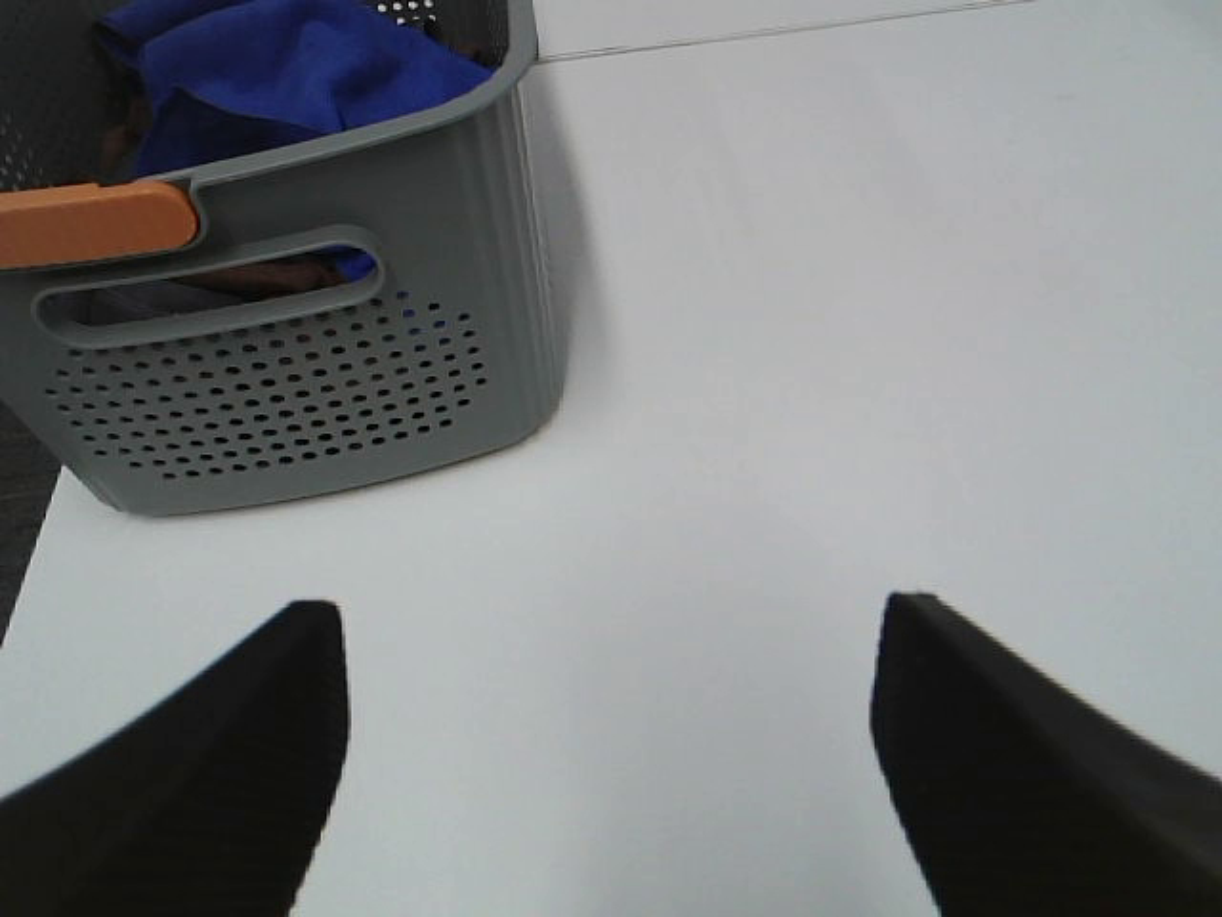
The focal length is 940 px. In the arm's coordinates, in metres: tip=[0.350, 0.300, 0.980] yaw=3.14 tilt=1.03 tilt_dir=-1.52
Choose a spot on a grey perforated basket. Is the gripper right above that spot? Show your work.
Grey perforated basket: pixel (306, 381)
Where the gripper would land: below the image
Gap right in the image: about -0.132 m
Gap up in the image: about 0.200 m
Image right, in the arm's axes = (cos(yaw), sin(yaw)) = (cos(3.14), sin(3.14)) = (-1.000, 0.002)
Image up, in the arm's axes = (-sin(yaw), cos(yaw)) = (-0.002, -1.000)
Move = gap right * image right + gap up * image up = -0.132 * (-1.000, 0.002) + 0.200 * (-0.002, -1.000) = (0.132, -0.200) m
New position = tip + move = (0.350, 0.300) + (0.132, -0.200) = (0.482, 0.100) m
Distance to move = sqrt(0.132^2 + (-0.200)^2) = 0.240 m
Lined up (within 0.02 m)? 0.240 >= 0.02, so no
